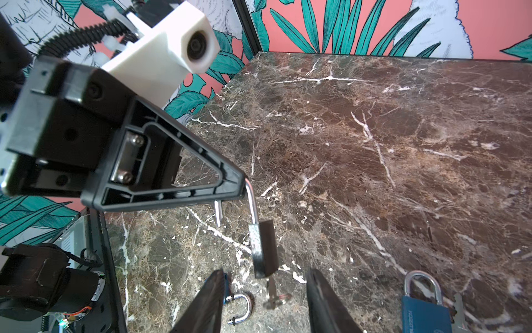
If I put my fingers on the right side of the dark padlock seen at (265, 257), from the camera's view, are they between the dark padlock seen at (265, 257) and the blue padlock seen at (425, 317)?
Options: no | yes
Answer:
yes
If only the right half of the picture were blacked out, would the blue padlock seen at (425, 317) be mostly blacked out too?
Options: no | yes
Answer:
yes
